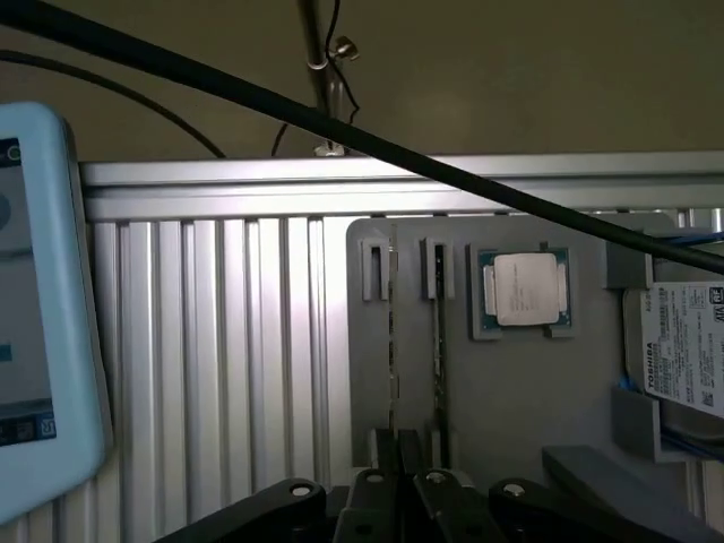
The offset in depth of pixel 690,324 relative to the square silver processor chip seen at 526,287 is -5 centimeters.
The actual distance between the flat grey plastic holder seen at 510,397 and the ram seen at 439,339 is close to 6 centimeters.
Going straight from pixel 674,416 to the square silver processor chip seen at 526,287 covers 10 centimeters.
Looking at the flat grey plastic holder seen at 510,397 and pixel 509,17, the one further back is pixel 509,17.
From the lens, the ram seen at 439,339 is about 26 centimeters away.
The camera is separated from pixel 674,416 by 23 centimeters.
